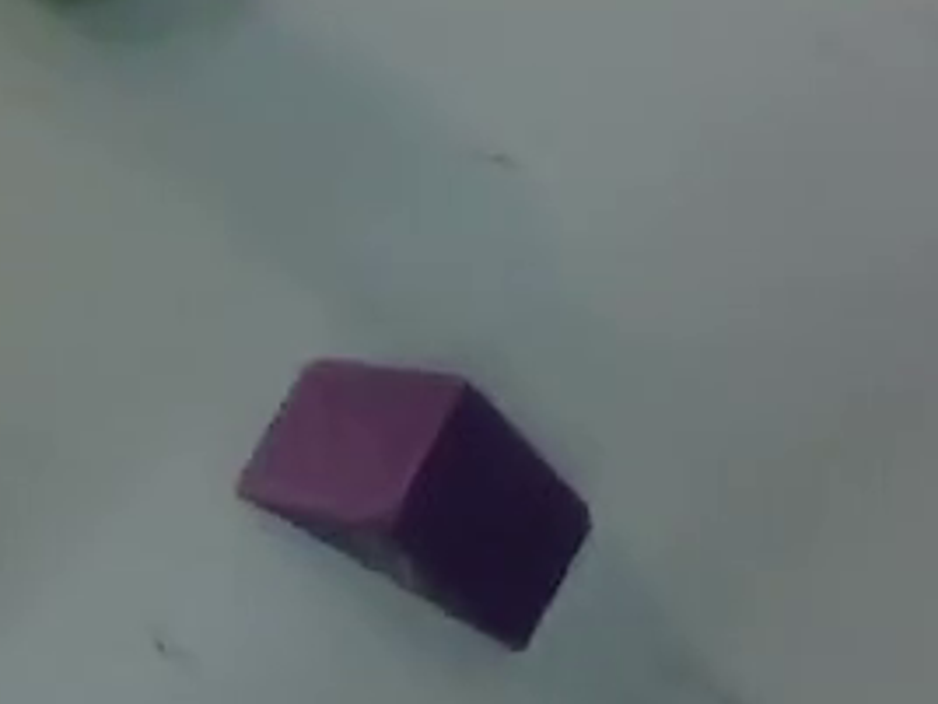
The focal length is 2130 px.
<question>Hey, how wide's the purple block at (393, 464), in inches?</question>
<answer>1.4 inches</answer>
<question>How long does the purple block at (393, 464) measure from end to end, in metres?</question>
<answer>0.059 metres</answer>
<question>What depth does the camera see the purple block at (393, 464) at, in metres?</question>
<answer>0.360 metres</answer>
